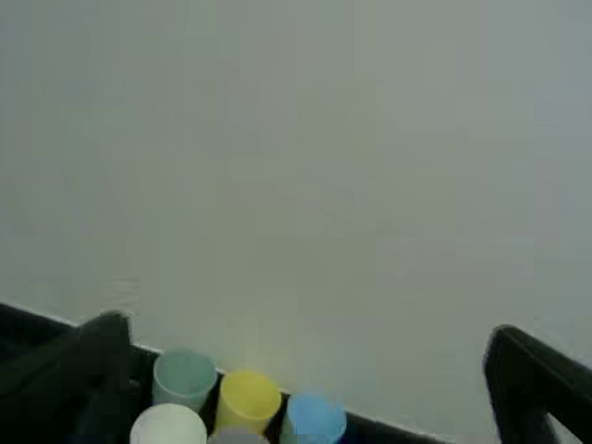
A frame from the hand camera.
camera depth of the spot at pixel (170, 49): 412 mm
farther object (the spot at pixel (453, 342) | the spot at pixel (533, 151)): the spot at pixel (453, 342)
sensor-to-spot at pixel (138, 226) distance: 478 mm
